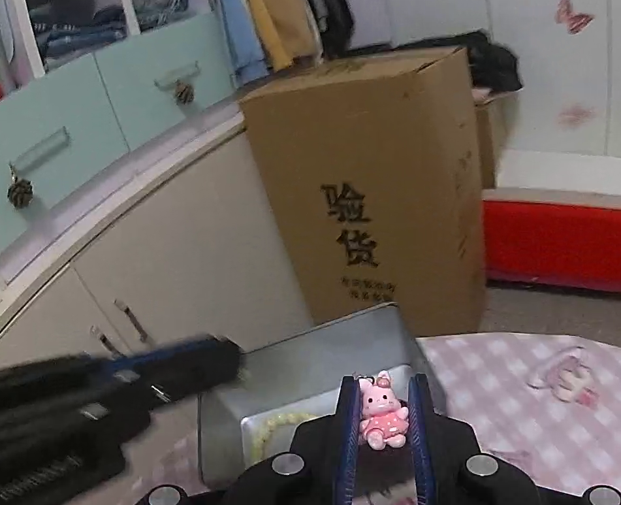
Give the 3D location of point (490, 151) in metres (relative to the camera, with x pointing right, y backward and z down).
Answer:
(0.495, -1.033, -0.295)

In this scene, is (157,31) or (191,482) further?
(157,31)

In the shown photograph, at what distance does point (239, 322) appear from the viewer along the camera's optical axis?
969 millimetres

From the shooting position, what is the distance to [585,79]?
3.281ft

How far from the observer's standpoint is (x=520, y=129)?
48.29 inches

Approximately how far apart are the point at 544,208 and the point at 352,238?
57.2 cm

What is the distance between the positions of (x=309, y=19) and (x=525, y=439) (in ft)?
3.665

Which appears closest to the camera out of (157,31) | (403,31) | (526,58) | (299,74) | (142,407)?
(142,407)

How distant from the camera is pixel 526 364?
25.7 centimetres

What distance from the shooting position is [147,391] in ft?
0.389

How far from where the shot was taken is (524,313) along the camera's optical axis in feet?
3.772

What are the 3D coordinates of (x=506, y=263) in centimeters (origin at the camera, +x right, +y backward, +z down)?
(61.0, -116.0, 2.8)

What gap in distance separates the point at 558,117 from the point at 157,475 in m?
1.431

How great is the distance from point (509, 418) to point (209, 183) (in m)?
0.772

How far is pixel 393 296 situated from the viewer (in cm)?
98.6

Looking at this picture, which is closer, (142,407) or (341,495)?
(341,495)

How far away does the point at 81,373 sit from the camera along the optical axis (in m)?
0.149
